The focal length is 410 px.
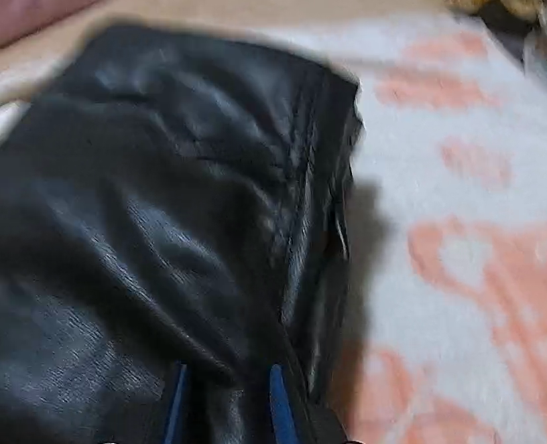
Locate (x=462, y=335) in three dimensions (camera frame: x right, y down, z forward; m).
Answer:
(0.094, 0.053, 0.183)

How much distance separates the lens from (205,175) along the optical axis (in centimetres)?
16.1

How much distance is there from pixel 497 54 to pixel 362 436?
549mm

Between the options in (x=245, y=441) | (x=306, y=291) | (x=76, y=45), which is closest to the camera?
(x=245, y=441)

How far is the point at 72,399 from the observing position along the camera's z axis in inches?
4.11

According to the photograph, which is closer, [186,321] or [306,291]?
[186,321]

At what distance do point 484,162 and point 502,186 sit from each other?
0.031 m

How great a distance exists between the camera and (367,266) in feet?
0.733

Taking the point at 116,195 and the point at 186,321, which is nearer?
the point at 186,321

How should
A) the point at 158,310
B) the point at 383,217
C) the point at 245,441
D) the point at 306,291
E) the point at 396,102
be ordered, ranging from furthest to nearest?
the point at 396,102
the point at 383,217
the point at 306,291
the point at 158,310
the point at 245,441

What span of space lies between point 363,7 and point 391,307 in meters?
0.689

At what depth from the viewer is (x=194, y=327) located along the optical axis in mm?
114

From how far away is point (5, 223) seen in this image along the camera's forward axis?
14.4cm

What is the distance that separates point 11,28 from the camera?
79.3 cm

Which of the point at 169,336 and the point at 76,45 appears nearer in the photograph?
the point at 169,336

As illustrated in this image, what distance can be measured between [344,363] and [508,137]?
10.82 inches

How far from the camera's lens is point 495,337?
0.590 ft

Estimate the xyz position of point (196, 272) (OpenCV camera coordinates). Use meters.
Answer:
(-0.024, 0.015, 0.126)

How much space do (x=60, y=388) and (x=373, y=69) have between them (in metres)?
0.436

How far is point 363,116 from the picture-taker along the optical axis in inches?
13.93

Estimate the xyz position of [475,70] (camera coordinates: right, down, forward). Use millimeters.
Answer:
(251, -192, 443)

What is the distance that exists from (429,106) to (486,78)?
0.136 m

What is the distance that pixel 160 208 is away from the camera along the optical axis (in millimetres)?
145
